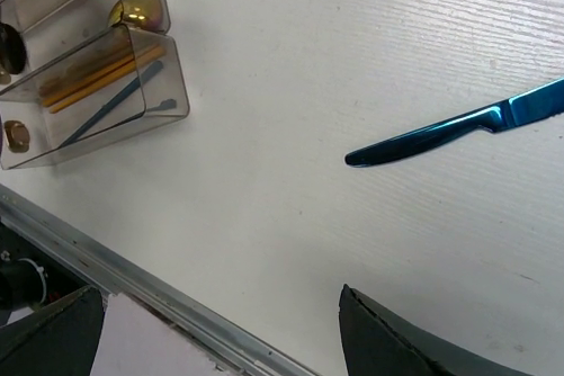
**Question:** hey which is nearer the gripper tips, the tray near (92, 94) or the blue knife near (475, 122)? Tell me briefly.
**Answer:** Pretty sure it's the blue knife.

